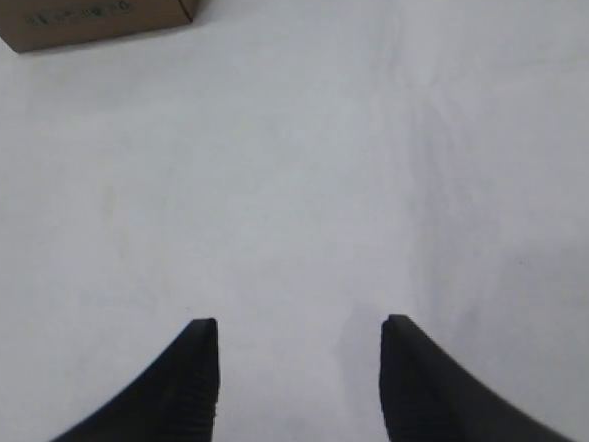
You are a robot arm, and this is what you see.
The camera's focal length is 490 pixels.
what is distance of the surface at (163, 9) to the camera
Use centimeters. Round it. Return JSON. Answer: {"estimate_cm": 33}
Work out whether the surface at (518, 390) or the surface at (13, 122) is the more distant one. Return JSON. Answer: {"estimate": "surface at (13, 122)"}
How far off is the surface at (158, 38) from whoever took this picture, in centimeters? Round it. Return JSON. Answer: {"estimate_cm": 33}
